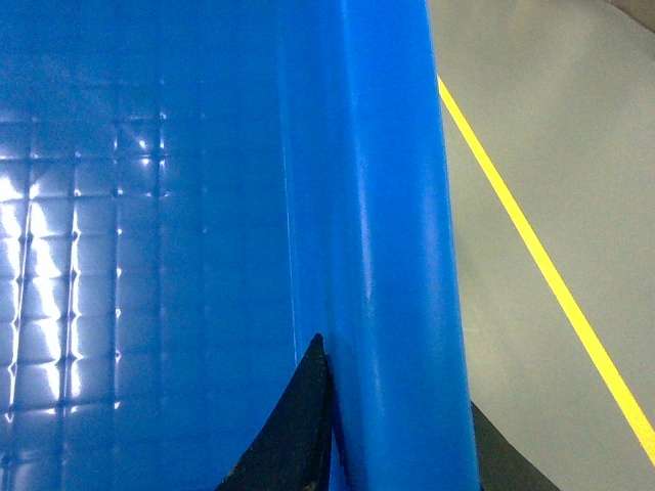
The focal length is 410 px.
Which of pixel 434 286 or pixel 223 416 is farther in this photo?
pixel 223 416

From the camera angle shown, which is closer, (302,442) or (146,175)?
(302,442)

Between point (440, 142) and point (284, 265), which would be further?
point (284, 265)

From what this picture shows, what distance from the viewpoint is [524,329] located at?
123.2 centimetres

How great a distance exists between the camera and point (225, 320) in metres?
0.206

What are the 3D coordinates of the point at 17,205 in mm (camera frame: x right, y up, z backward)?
(-164, 25, -211)

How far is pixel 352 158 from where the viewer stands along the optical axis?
0.068 meters

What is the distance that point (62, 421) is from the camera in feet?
0.626

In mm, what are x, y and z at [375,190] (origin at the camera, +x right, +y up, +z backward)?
(6, 10, -65)

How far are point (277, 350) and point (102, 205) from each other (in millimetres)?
119

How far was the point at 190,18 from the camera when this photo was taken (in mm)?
232

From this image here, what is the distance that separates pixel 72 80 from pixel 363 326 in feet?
0.794

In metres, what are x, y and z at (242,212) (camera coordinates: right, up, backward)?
(-0.049, 0.022, -0.216)

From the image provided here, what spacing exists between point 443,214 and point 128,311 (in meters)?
0.188

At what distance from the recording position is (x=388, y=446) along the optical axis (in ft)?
0.198

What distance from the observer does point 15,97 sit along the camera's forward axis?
0.722 feet

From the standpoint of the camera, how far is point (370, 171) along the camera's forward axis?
0.066 metres

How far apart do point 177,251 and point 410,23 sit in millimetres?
174

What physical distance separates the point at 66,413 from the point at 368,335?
0.194 m

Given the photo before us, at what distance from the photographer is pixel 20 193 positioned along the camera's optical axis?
0.212m

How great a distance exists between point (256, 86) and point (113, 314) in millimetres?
143
